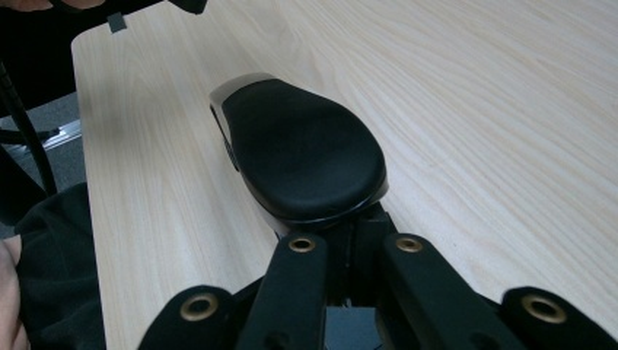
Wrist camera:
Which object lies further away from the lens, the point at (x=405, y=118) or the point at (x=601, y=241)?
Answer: The point at (x=405, y=118)
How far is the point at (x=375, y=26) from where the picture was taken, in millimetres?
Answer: 358 millimetres
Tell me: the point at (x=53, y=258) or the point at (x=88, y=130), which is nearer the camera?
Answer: The point at (x=53, y=258)
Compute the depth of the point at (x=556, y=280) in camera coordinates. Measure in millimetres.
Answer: 200 millimetres
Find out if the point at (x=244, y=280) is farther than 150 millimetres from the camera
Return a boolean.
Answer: True
